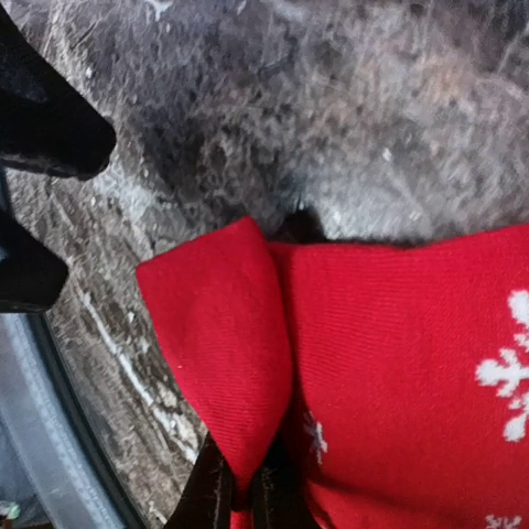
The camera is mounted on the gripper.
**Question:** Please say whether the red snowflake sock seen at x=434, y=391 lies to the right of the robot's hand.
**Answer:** Yes

